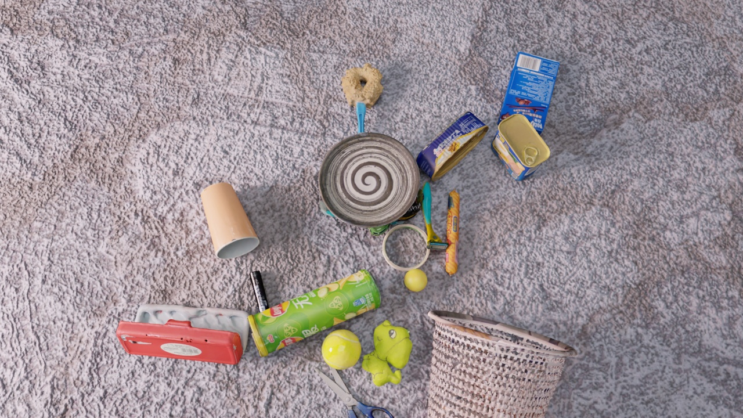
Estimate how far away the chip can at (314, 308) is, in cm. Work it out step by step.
Edge pixels: (252, 337), (377, 287)
Real span across the view ≈ 22.5 cm
Span in the image = √((377 − 252)² + (337 − 287)²) = 135 px
Focal length ≈ 530 px
Depth = focal length × real span ÷ span in the image = 530 × 22.5 ÷ 135 = 88.3 cm
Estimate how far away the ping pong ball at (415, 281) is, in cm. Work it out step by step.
Edge pixels: (403, 280), (427, 280)
Real span across the view ≈ 4.1 cm
Span in the image = 427 − 403 = 24 px
Depth = focal length × real span ÷ span in the image = 530 × 4.1 ÷ 24 = 90.5 cm
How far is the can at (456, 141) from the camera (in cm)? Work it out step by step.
Edge pixels: (423, 172), (480, 120)
Real span across the view ≈ 14.2 cm
Span in the image = √((480 − 423)² + (172 − 120)²) = 77 px
Depth = focal length × real span ÷ span in the image = 530 × 14.2 ÷ 77 = 97.7 cm
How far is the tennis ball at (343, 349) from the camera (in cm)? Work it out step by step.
Edge pixels: (341, 329), (341, 369)
Real span across the view ≈ 6.8 cm
Span in the image = 369 − 329 = 40 px
Depth = focal length × real span ÷ span in the image = 530 × 6.8 ÷ 40 = 90.1 cm
